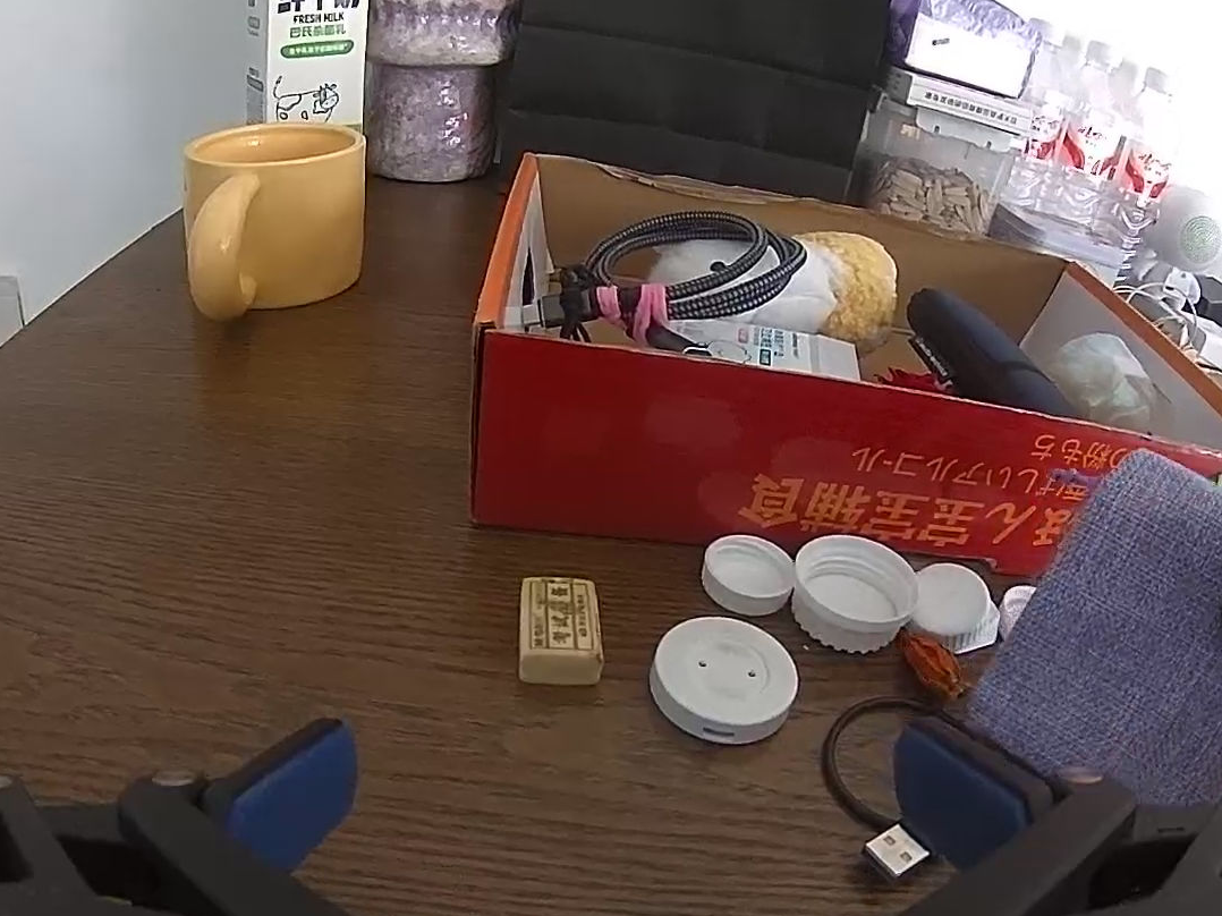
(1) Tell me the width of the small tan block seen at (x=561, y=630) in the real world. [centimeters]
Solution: 2.2 cm.
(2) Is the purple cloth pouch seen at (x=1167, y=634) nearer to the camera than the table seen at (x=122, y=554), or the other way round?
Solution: The purple cloth pouch.
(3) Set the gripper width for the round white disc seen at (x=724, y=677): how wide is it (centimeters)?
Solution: 4.0 cm.
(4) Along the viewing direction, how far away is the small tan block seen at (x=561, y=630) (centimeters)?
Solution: 22.8 cm.
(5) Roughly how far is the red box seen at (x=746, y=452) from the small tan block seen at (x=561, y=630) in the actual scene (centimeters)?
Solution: 8.0 cm.
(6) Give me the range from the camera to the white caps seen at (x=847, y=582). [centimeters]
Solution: 25.9 cm.
